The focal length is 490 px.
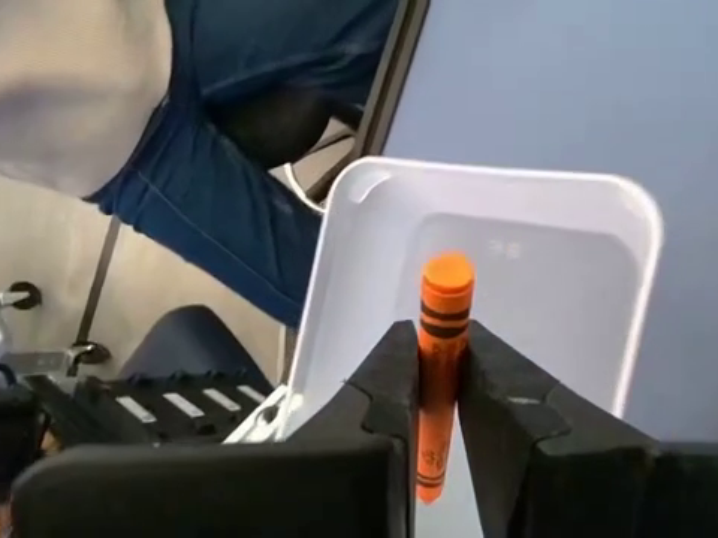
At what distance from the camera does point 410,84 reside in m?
0.271

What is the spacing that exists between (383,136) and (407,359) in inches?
8.32

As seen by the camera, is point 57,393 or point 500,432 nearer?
point 500,432

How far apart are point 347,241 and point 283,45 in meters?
0.449

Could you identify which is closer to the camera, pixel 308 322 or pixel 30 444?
pixel 308 322

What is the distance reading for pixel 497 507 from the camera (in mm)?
77

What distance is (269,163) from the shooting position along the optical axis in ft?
2.370

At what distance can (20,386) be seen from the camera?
1.371 ft

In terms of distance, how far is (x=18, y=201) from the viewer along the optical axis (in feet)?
7.177

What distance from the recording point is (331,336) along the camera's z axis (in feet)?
0.719

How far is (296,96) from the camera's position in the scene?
2.070ft

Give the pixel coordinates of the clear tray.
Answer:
(582, 224)

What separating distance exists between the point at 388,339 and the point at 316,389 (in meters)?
0.134

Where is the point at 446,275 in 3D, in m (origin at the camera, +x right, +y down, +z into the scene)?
(0.014, 0.001, 0.078)

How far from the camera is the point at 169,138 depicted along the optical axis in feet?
2.111

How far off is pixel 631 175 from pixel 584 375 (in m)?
0.088

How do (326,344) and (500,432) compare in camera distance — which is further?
(326,344)

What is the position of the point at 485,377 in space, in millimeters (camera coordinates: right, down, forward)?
(21, 18, 79)
